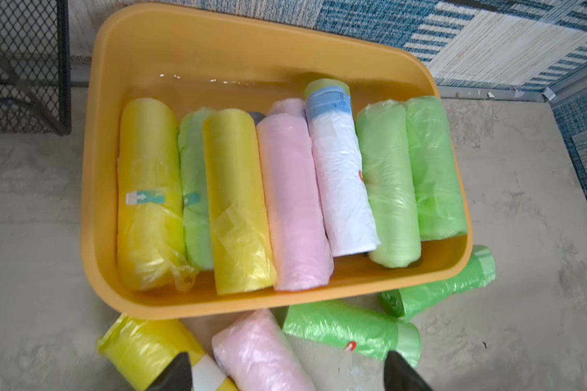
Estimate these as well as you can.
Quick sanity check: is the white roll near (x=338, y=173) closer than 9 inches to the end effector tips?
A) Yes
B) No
A) Yes

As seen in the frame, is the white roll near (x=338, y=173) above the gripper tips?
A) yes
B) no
A) yes

